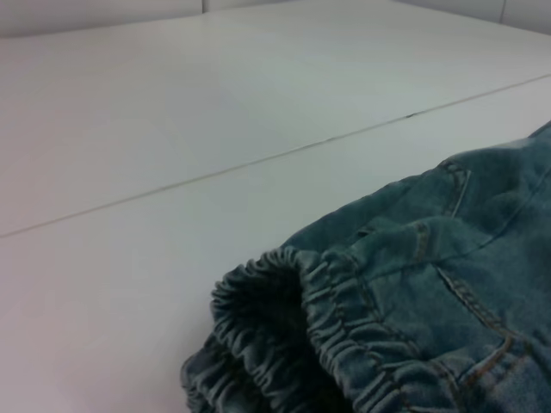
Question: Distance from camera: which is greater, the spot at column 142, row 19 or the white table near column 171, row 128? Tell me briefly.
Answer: the spot at column 142, row 19

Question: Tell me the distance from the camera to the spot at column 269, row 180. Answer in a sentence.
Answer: Its depth is about 444 mm.

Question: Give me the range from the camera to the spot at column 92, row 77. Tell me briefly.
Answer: Close to 679 mm.

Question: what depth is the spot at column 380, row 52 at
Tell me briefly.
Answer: 790 mm.

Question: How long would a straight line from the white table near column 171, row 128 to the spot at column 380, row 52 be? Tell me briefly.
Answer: Around 396 mm, point to point.

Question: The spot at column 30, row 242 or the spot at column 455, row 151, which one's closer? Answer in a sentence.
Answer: The spot at column 30, row 242 is the nearer one.

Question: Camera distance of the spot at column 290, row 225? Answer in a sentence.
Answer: The spot at column 290, row 225 sits about 384 mm away.

